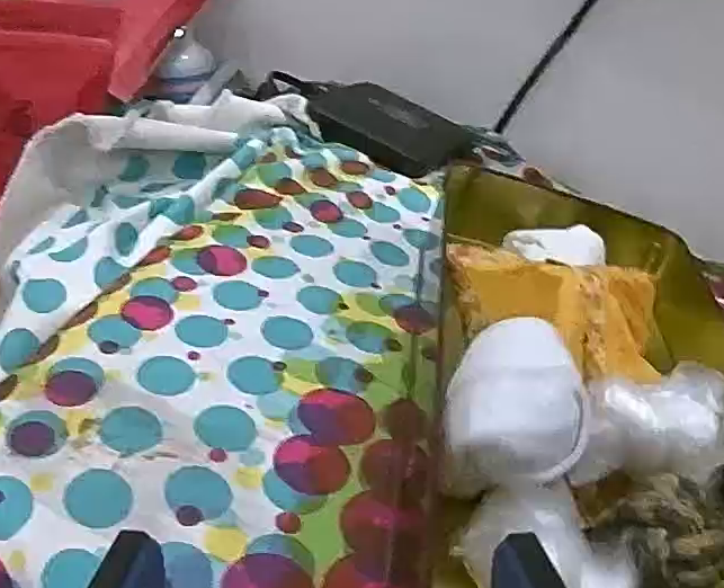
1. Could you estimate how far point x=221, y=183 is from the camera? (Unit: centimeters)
42.7 centimeters
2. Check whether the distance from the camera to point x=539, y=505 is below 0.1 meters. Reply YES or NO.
NO
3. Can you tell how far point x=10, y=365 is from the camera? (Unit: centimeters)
30.7 centimeters
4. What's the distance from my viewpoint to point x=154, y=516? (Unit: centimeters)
21.9 centimeters
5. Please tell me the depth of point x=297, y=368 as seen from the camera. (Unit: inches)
11.8 inches
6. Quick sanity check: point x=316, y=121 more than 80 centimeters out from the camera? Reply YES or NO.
NO
